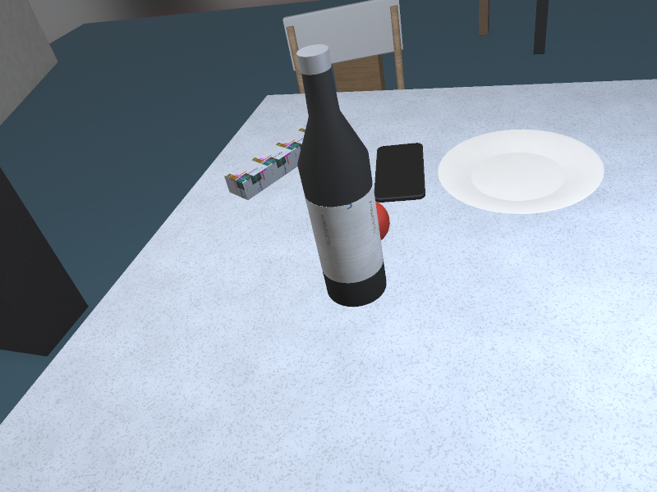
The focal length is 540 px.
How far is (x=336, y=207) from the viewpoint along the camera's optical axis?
1.864 ft

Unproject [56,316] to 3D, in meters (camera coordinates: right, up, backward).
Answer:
(-1.034, -0.267, -2.066)

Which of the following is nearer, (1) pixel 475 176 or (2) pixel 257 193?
(1) pixel 475 176

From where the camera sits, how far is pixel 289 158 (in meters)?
0.924

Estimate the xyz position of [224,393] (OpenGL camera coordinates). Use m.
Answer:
(-0.113, -0.161, -0.593)

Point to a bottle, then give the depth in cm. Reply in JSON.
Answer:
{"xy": [338, 189], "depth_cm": 55.4}

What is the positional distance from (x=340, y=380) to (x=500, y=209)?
0.330 metres

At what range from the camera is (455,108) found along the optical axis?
39.90 inches

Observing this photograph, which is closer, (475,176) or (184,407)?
(184,407)

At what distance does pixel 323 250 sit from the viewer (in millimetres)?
620

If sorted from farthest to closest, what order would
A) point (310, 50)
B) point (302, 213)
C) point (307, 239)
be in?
point (302, 213) → point (307, 239) → point (310, 50)

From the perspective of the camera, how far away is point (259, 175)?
88.7 centimetres

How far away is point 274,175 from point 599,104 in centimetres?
57.0

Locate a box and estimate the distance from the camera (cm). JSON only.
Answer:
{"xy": [266, 166], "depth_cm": 89.3}

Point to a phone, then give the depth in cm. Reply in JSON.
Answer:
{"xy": [399, 173], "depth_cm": 85.9}

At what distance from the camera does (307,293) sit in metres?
0.692

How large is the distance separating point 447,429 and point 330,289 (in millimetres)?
220

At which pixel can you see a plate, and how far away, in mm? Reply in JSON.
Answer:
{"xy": [521, 171], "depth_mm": 814}

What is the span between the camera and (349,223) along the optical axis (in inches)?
22.90

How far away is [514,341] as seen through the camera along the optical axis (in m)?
0.581

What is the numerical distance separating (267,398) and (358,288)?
164 mm
